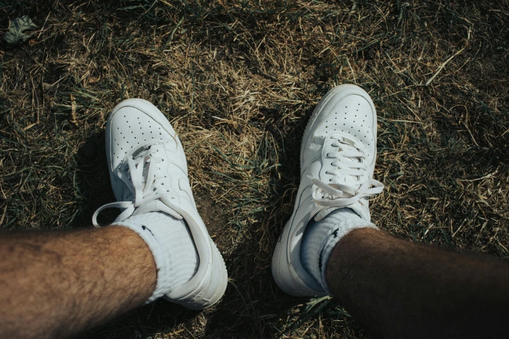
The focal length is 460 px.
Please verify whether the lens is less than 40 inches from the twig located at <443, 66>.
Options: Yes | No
Yes

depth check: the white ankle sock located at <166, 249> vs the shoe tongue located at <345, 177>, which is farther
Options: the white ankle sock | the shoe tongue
the shoe tongue

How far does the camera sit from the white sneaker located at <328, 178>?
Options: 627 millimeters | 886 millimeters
627 millimeters

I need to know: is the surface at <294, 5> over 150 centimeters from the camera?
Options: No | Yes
No

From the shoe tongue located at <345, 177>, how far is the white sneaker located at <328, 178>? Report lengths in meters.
0.024 meters

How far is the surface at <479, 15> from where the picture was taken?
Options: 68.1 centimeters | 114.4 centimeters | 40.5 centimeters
68.1 centimeters

